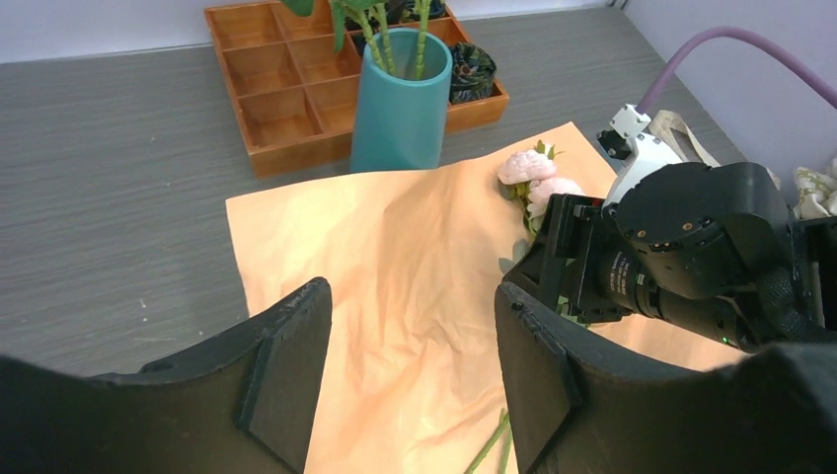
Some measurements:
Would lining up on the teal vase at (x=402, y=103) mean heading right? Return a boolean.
false
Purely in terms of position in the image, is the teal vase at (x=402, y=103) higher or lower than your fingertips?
The teal vase at (x=402, y=103) is higher in the image.
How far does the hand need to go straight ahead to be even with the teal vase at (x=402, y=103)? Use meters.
0.216 meters more.
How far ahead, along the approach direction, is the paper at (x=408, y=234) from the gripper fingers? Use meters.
0.194 meters in the pointing direction.
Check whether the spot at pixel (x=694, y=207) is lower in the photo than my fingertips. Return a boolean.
False.
